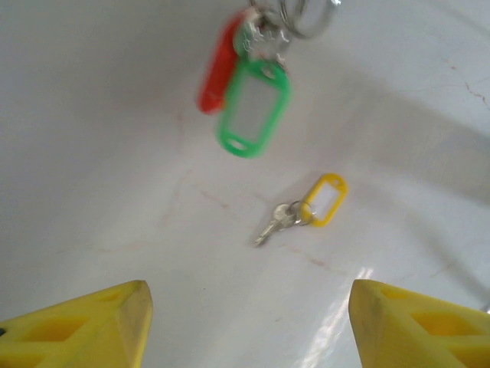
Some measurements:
Laterally, the yellow-tagged key at column 295, row 217 lies away from the gripper tips by 1.3 inches right.
The z-distance from the camera to the yellow-tagged key at column 295, row 217 is 8.4 inches.
